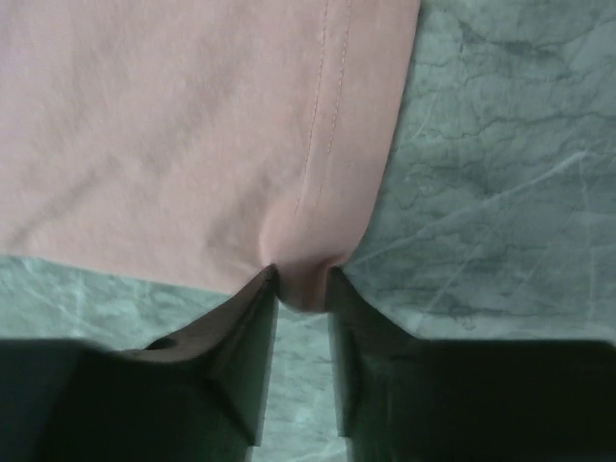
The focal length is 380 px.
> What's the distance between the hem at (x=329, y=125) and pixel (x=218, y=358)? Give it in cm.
8.2 cm
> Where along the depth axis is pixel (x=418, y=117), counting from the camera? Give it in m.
0.117 m
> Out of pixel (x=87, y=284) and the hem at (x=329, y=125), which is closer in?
the hem at (x=329, y=125)
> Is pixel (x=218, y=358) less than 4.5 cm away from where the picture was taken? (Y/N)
N
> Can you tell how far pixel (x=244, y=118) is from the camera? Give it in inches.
5.1 in
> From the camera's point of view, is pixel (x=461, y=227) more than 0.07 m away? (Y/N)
Y
